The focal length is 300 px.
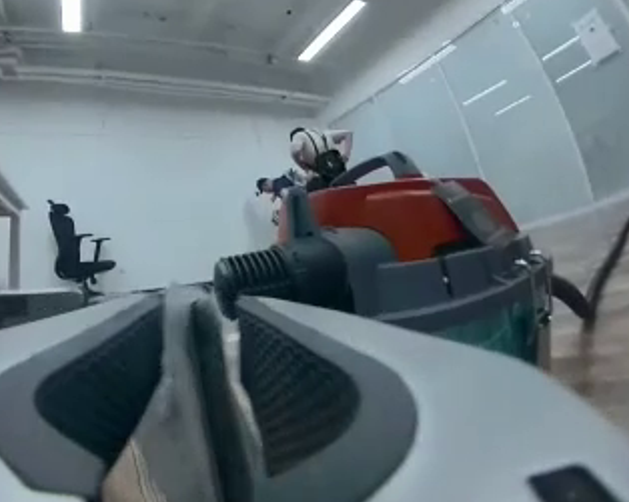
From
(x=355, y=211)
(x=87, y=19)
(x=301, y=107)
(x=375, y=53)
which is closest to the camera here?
(x=355, y=211)

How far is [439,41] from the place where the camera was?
3.653 metres

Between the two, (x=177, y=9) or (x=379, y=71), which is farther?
(x=379, y=71)

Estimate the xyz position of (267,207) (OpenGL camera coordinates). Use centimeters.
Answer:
(-70.9, 67.0, -472.9)

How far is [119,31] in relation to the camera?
297.1 cm

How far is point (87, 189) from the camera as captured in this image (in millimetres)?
3017

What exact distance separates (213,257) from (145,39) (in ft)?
10.128

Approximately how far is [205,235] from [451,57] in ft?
13.556

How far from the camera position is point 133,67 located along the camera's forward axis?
3320mm

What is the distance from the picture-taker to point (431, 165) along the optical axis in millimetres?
4252

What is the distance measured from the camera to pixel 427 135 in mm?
4194

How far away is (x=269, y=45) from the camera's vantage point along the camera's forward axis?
180.00 inches

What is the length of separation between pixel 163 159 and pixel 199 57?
1945mm

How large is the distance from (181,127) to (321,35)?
2.430 metres

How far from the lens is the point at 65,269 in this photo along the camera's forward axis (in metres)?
2.489

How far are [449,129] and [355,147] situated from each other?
5.402 ft

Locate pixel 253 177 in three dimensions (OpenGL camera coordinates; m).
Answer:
(-0.916, 1.139, -4.623)

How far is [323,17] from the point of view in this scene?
4.033 meters

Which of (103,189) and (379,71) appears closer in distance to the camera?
(103,189)

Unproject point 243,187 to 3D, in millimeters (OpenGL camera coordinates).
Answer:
(-1048, 955, -4501)

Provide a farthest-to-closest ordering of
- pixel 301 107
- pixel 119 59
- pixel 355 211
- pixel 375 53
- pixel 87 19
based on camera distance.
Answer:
pixel 301 107 → pixel 375 53 → pixel 119 59 → pixel 87 19 → pixel 355 211

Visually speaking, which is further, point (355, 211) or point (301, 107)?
point (301, 107)

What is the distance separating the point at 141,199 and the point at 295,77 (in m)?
3.803
